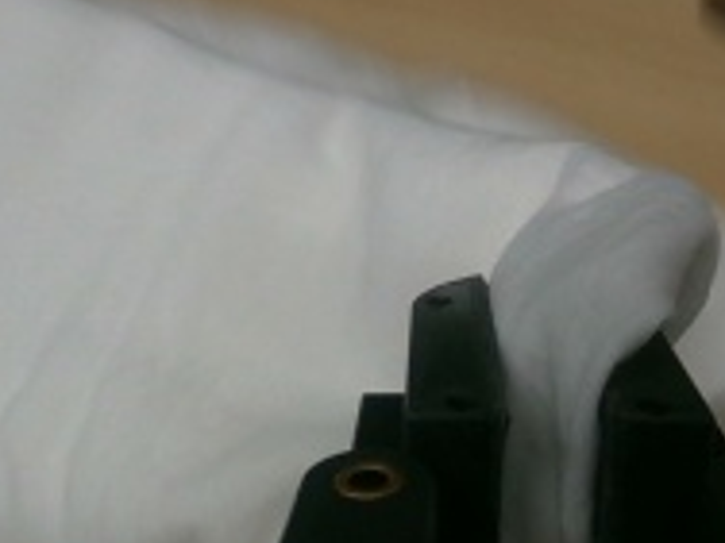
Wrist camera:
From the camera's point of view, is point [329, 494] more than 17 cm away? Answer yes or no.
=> no
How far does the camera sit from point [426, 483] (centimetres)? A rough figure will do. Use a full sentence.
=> Point [426, 483] has a depth from the camera of 7 cm.
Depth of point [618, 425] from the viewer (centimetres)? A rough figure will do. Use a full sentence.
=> Point [618, 425] sits 7 cm from the camera.
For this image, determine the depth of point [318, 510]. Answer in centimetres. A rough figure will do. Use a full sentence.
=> The estimated depth of point [318, 510] from the camera is 7 cm.
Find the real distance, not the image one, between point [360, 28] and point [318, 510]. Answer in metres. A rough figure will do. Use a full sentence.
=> The distance of point [360, 28] from point [318, 510] is about 0.27 m.
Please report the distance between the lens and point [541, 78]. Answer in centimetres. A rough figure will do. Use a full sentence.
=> The z-distance from the camera to point [541, 78] is 28 cm.
